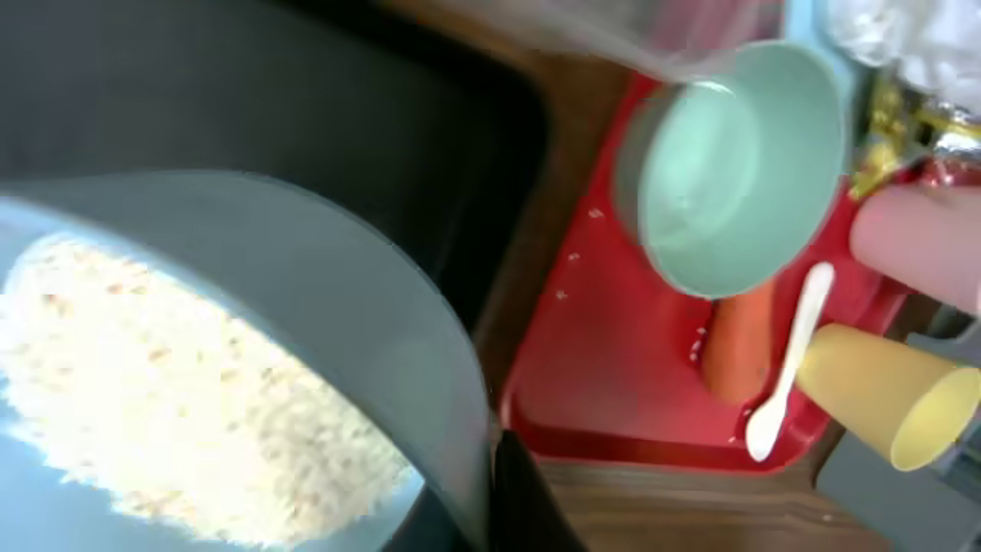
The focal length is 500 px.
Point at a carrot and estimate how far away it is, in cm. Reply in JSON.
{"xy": [738, 358], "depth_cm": 31.0}
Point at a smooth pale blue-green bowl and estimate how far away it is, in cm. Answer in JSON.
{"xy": [730, 163], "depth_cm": 27.4}
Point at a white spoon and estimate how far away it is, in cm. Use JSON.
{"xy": [764, 423], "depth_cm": 37.4}
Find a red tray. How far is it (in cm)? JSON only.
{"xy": [607, 400], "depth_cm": 31.9}
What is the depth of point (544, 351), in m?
0.286
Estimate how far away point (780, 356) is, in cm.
35.8
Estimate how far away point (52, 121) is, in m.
0.175
